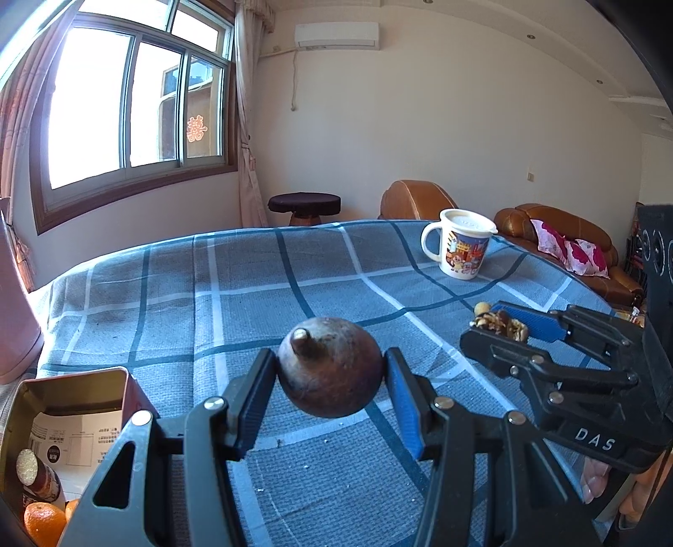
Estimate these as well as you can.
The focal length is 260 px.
Compute the depth of the spot at [455, 397] in camera coordinates. Reply in plain English. The z-distance from the camera to the spot at [455, 397] is 18.5 centimeters.
Please verify whether the lens is less than 100 centimeters from the spot at [383, 145]. No
Less than 100 centimeters from the camera: is that where the spot at [420, 168] is? No
What distance separates the spot at [279, 403] from the camera? Reply in plain English. From the viewpoint of this photo, the spot at [279, 403] is 18.2 centimeters away.
Estimate the distance between the camera and the spot at [199, 247]. Reply in plain English. The spot at [199, 247] lies at roughly 33.5 centimeters from the camera.
The spot at [139, 354] — depth? Reply in plain English. Along the camera's viewing axis, the spot at [139, 354] is 20.8 centimeters out.
